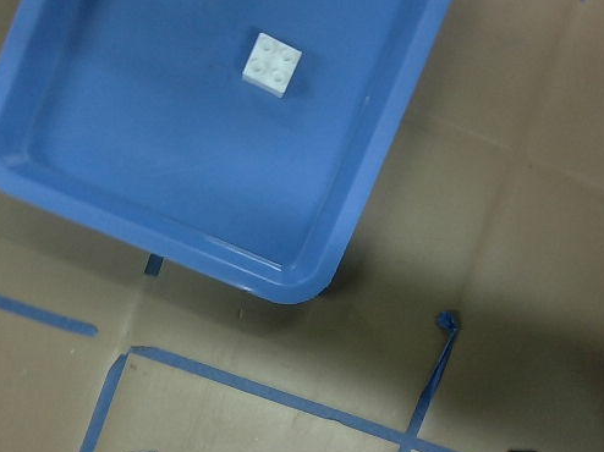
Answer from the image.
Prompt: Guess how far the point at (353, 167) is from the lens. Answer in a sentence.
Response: The camera sees the point at (353, 167) at a depth of 41.6cm.

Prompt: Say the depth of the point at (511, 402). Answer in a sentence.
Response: Judging by eye, the point at (511, 402) is 46.4cm from the camera.

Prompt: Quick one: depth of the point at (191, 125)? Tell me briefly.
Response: The camera is separated from the point at (191, 125) by 42.2cm.

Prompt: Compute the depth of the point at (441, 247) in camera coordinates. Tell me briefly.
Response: Measured from the camera, the point at (441, 247) is 45.1cm away.

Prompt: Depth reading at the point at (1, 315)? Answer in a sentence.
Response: The distance from the camera to the point at (1, 315) is 41.3cm.

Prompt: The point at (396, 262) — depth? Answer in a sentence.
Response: The distance from the camera to the point at (396, 262) comes out to 44.7cm.

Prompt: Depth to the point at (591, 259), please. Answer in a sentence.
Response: Relative to the camera, the point at (591, 259) sits at a depth of 46.7cm.

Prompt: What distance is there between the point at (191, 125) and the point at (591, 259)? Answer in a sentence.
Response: A straight line from the point at (191, 125) to the point at (591, 259) would be 33.7cm long.

